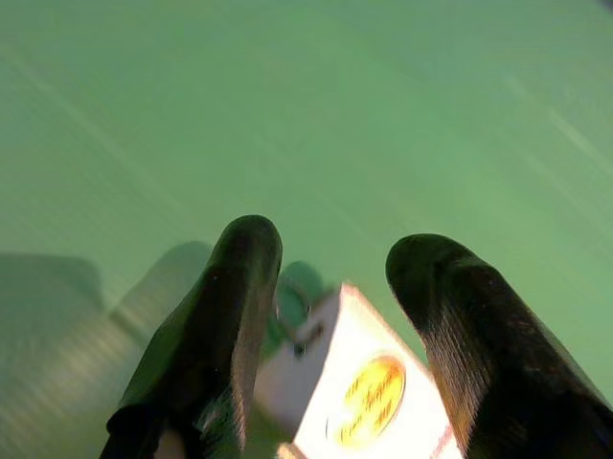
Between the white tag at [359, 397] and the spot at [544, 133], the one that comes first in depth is the white tag at [359, 397].
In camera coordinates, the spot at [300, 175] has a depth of 15cm.
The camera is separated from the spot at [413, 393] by 12cm.
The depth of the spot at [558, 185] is 22cm.
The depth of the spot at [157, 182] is 13cm.
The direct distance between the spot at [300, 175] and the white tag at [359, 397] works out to 8cm.
